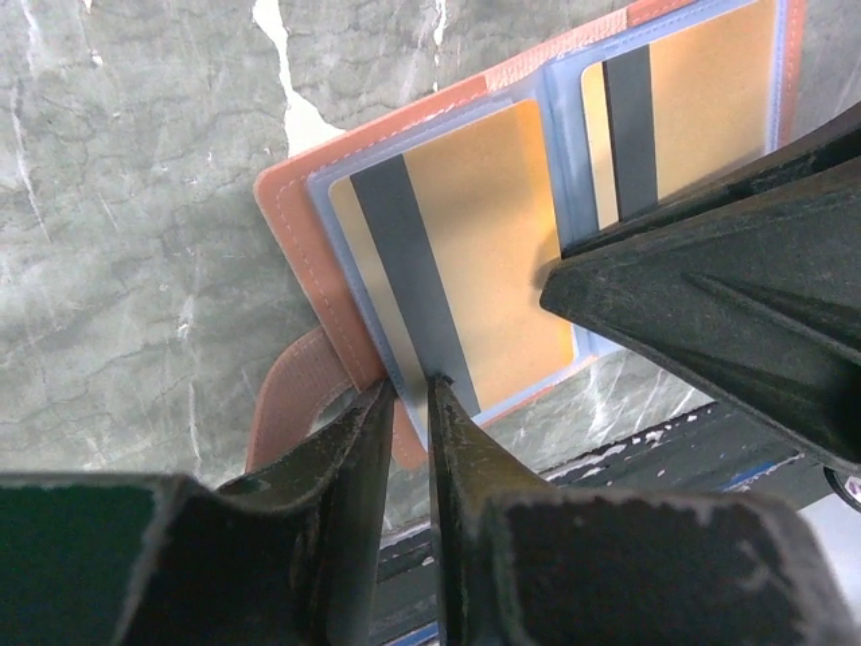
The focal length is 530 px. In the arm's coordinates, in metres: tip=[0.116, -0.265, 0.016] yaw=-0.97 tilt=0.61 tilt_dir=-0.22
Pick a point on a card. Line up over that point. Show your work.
Card: pixel (447, 222)
Going straight down, the gripper lands at: (418, 375)
Offset right in the image ≈ 0.005 m
Offset up in the image ≈ 0.049 m
Image right, in the arm's axes = (cos(yaw), sin(yaw)) = (cos(-0.97), sin(-0.97)) = (0.565, -0.825)
Image up, in the arm's axes = (-sin(yaw), cos(yaw)) = (0.825, 0.565)
Move = offset right * image right + offset up * image up = 0.005 * (0.565, -0.825) + 0.049 * (0.825, 0.565) = (0.043, 0.024) m
New position = tip + move = (0.116, -0.265) + (0.043, 0.024) = (0.159, -0.241) m
Distance to move = sqrt(0.043^2 + 0.024^2) = 0.049 m
Lined up before the move (within 0.02 m)? 0.049 >= 0.02, so no
